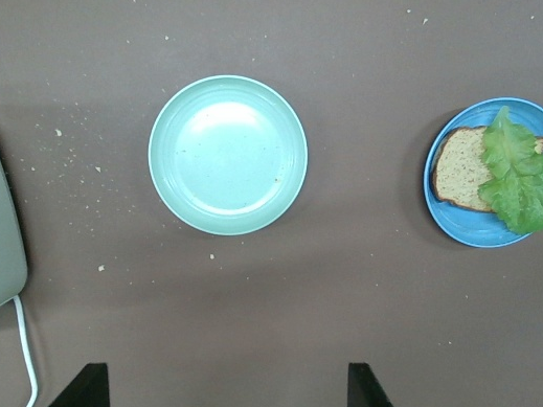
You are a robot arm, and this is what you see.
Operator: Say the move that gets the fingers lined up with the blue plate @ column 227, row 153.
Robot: Left by 1.0 inches; up by 4.5 inches.
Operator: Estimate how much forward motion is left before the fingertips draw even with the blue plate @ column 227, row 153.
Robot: 14.6 inches.
